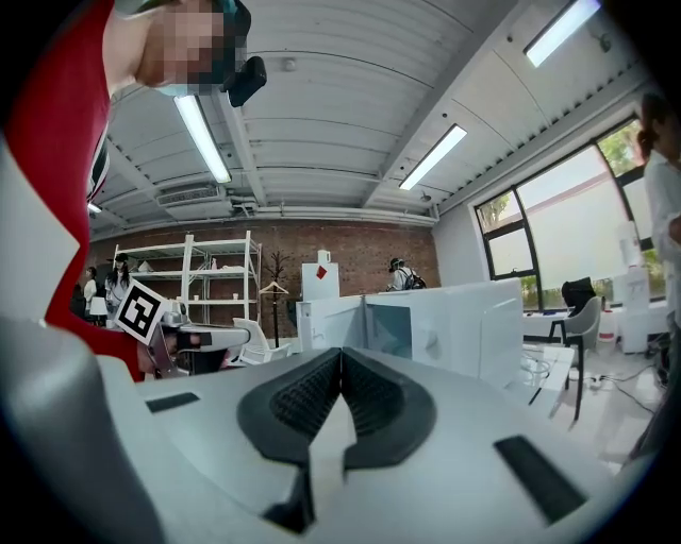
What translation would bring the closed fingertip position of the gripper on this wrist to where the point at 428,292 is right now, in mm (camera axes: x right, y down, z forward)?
(148, -16, 137)

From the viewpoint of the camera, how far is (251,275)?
2.33 metres

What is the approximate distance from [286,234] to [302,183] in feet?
3.12

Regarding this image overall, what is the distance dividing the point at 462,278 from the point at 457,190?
1.81 meters

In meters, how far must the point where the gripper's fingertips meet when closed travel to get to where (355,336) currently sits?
0.49

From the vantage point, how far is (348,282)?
9.546ft

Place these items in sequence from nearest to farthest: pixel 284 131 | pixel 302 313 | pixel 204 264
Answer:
pixel 302 313 < pixel 284 131 < pixel 204 264

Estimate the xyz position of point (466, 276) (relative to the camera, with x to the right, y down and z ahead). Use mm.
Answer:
(2507, 130, 2764)

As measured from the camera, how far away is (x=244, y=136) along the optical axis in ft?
4.34

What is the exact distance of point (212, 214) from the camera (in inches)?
92.24

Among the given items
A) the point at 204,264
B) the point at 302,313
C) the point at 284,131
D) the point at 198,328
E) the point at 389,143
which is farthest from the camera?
the point at 204,264

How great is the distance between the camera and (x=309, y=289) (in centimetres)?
214.8

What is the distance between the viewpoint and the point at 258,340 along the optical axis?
1430 millimetres

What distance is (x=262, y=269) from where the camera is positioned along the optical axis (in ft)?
8.66

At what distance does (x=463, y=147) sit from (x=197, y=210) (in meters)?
4.31

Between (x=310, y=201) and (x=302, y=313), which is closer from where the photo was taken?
(x=302, y=313)

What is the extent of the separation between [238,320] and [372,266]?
2388mm

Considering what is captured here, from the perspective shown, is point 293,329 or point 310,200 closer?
point 293,329

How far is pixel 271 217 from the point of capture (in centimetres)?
265.4

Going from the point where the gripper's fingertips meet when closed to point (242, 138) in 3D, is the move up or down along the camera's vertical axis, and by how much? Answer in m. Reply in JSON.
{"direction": "up", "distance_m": 1.504}

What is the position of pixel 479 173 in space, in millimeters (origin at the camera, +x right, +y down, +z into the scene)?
(2442, -1723, 2077)

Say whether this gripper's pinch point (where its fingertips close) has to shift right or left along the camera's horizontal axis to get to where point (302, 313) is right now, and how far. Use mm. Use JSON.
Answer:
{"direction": "left", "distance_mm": 74}

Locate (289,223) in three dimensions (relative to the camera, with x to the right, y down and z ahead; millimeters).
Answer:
(-977, -880, 2877)

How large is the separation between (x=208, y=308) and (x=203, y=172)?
7.202ft

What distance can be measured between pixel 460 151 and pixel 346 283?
9.256 ft

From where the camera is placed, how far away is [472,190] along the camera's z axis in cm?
233.1

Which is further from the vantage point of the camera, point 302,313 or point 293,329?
point 293,329
